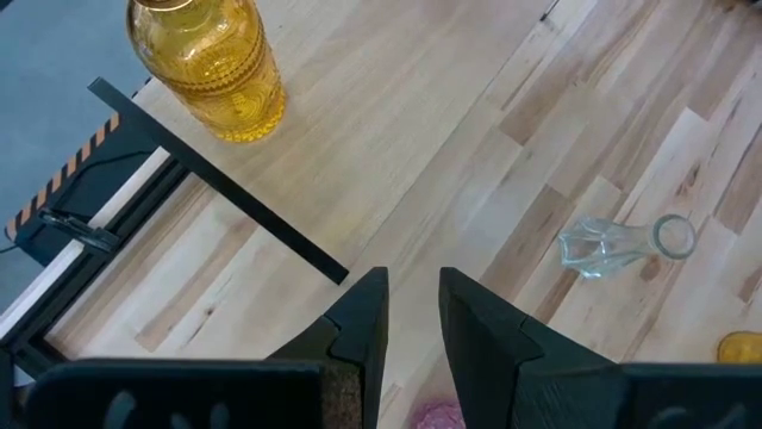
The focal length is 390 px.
Projected onto the approach axis, the distance from the fingertips to the yellow vase @ (199, 42) comes to 103 mm.
Aiming the tool tip at the yellow vase @ (199, 42) without moving forward requires 98 mm left and 72 mm up.
